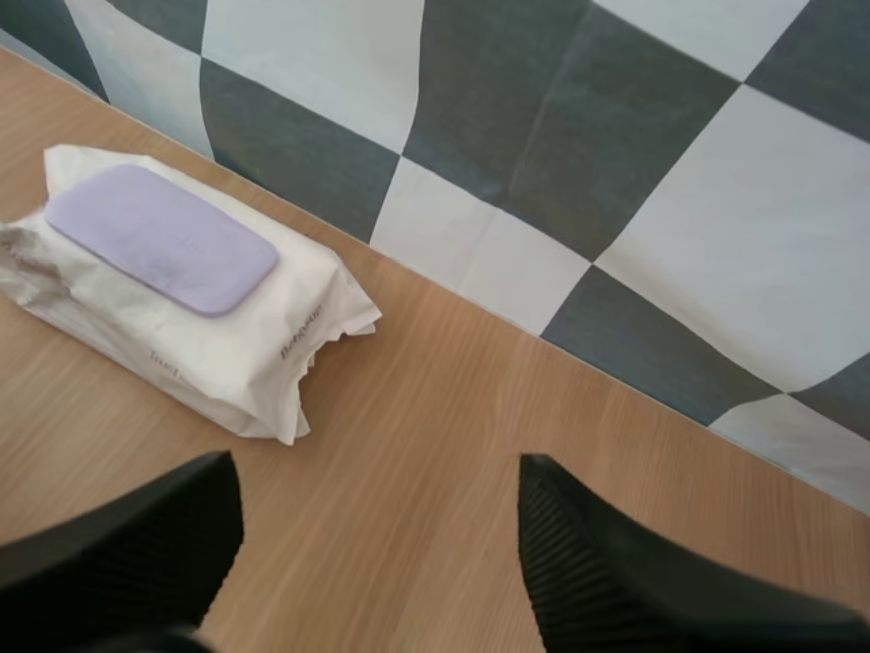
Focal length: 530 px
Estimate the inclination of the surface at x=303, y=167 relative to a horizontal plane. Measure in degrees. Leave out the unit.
78
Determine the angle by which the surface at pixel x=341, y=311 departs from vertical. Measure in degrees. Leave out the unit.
40
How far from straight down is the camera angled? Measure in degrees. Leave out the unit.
36
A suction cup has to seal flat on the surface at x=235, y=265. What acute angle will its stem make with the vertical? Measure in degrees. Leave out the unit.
9
